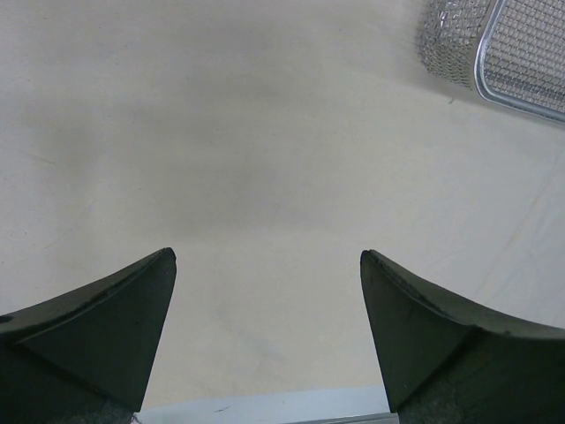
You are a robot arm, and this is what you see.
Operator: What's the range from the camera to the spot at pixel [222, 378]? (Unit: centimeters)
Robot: 34.8 centimetres from the camera.
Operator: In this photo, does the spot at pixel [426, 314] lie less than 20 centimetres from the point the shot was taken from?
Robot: Yes.
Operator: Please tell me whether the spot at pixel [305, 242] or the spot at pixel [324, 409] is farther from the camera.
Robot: The spot at pixel [324, 409], it's more distant.
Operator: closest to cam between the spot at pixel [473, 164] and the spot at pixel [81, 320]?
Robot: The spot at pixel [81, 320] is the nearer one.
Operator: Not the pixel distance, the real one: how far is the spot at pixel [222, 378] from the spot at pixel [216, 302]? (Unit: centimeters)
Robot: The distance is about 10.2 centimetres.
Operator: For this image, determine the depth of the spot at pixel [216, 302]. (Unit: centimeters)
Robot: Close to 29.9 centimetres.
